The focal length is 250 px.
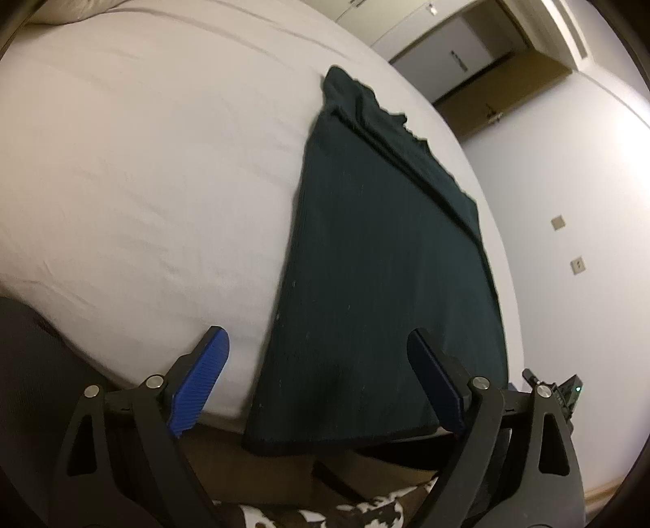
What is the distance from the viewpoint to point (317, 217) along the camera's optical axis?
0.582 ft

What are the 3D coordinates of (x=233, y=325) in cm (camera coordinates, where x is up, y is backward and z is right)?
(-3.1, -11.9, -4.2)

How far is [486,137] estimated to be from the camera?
1.80 meters

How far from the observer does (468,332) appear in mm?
272

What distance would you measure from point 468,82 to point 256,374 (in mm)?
4411

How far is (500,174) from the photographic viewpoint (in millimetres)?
1580

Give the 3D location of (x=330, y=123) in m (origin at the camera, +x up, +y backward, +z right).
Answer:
(0.154, -0.245, 0.015)

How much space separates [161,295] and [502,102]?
2846mm

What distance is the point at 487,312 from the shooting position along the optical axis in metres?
0.35

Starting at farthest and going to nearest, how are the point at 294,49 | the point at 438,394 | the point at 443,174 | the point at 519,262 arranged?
the point at 519,262 → the point at 443,174 → the point at 294,49 → the point at 438,394

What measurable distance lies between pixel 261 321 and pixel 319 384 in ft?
0.16

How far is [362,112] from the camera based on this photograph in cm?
30.5

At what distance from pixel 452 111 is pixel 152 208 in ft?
10.00

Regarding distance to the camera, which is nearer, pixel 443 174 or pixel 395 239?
pixel 395 239

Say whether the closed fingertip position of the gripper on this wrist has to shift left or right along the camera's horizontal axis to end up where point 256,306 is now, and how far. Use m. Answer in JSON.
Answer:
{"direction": "left", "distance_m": 0.032}

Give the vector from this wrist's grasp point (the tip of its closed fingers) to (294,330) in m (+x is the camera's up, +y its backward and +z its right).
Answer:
(-0.002, -0.006, -0.012)

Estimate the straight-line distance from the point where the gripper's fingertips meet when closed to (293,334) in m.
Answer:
0.01

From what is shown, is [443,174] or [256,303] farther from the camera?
[443,174]

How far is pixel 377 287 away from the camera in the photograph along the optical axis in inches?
7.44

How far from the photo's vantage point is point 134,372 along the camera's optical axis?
8.4cm

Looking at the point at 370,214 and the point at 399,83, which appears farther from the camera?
the point at 399,83

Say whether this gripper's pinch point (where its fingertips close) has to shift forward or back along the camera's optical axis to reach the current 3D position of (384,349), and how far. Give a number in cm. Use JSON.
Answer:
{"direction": "forward", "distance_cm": 4.2}

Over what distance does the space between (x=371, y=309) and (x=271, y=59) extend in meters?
0.33

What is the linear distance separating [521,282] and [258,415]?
68.59 inches

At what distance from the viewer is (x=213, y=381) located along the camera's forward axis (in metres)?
0.09

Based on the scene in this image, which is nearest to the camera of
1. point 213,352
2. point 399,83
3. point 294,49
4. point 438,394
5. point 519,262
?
point 438,394

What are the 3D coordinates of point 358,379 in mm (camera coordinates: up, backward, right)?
(-75, -150, 27)
